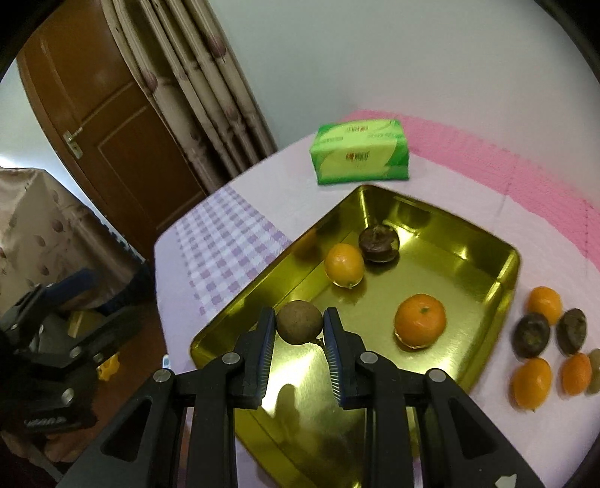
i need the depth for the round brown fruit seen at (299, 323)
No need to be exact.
11 centimetres

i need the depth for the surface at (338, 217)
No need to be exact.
21 centimetres

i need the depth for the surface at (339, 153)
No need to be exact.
28 centimetres

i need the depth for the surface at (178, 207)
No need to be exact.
124 centimetres

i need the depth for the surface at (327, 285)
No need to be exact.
22 centimetres

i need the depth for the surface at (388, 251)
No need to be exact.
20 centimetres

